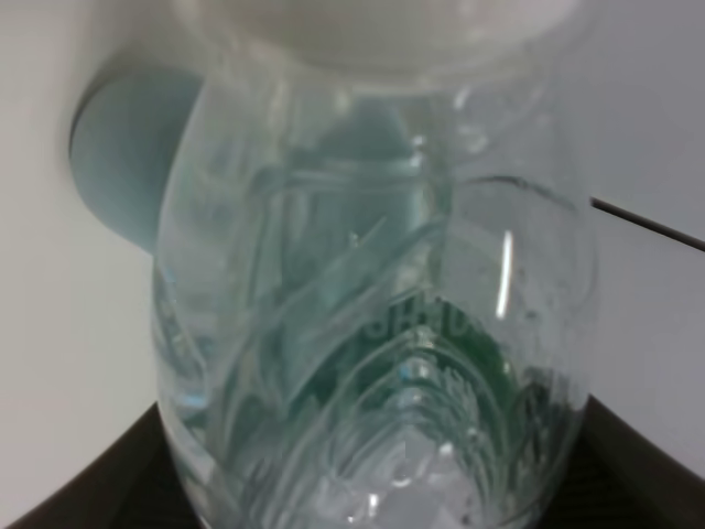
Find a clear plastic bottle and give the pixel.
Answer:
(369, 332)

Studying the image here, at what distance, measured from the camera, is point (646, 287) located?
34.1 centimetres

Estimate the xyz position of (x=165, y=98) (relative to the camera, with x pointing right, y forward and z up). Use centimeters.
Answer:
(-6.7, 23.9, 5.9)

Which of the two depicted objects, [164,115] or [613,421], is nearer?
[613,421]

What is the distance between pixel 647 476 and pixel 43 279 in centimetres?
20.1

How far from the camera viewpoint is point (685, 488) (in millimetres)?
84

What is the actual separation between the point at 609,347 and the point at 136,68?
26.7 centimetres

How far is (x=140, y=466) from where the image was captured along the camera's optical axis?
100 millimetres

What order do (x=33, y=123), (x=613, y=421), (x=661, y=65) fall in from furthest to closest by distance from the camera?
(x=661, y=65) > (x=33, y=123) > (x=613, y=421)

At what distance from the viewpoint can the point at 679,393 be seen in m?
0.356

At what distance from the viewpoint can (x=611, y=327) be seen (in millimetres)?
352

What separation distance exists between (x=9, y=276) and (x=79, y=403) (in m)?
0.075

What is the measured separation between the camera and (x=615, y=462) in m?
0.101

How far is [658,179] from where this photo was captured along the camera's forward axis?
32.5cm

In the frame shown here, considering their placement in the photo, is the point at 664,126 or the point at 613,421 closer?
the point at 613,421

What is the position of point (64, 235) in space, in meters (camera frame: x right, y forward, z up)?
(-0.099, 0.231, 0.010)

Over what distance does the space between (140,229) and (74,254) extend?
0.078 ft

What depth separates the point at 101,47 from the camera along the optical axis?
0.218 metres
